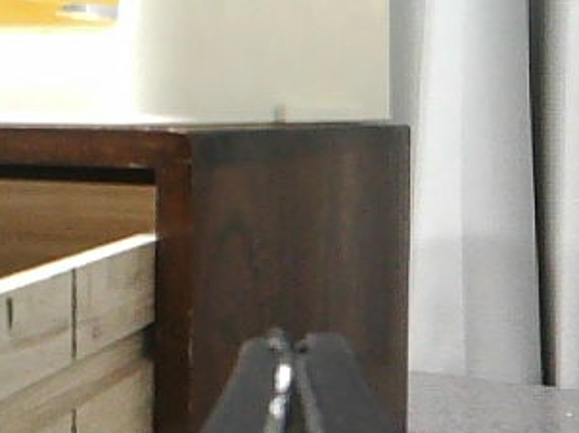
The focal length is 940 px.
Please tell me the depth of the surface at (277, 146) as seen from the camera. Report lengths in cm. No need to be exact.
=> 32 cm
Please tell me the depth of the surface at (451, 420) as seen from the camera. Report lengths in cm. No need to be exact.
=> 67 cm
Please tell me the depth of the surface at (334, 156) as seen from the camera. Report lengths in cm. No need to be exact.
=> 38 cm
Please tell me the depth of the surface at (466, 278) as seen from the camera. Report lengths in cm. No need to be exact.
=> 77 cm
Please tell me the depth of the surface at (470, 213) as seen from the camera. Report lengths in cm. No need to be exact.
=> 76 cm
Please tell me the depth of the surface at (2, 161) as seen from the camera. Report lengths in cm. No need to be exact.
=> 30 cm
